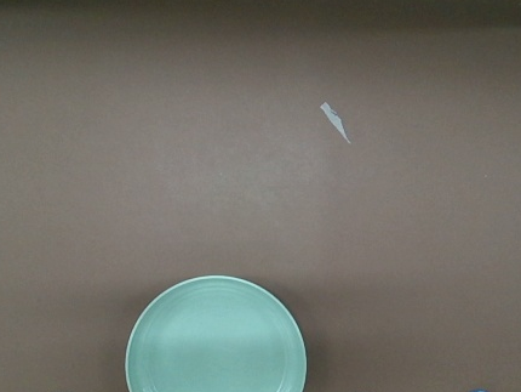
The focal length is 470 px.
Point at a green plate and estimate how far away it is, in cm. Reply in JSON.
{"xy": [215, 357], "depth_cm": 53.8}
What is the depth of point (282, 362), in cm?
53.4
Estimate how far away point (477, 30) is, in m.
0.543
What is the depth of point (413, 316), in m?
0.542
